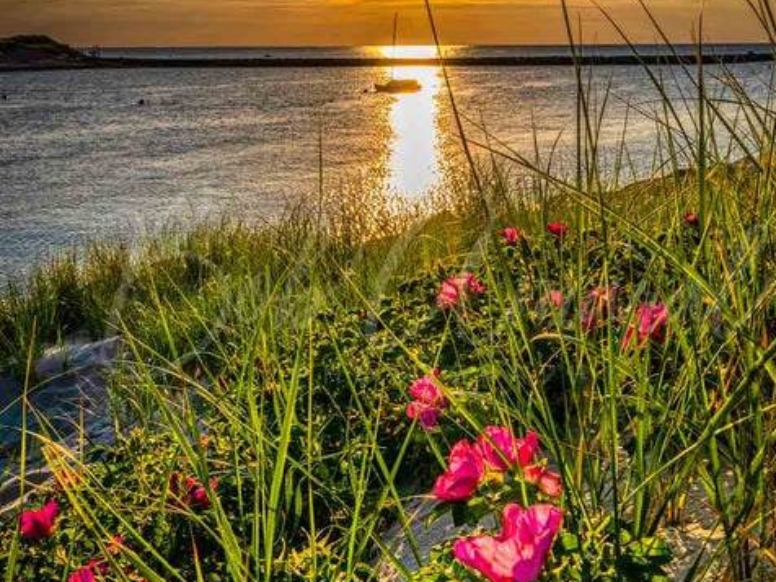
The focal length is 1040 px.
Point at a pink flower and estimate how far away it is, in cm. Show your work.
Location: (512, 546)
Opposite edges: (478, 571), (559, 515)
Size in the image = √((559 − 478)² + (571 − 515)²) = 98 px
Physical size ≈ 7.5 cm
Depth = focal length × physical size / size in the image = 1040 × 7.5 / 98 = 79.6 cm
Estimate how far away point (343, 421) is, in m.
0.926
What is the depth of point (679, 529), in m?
0.852
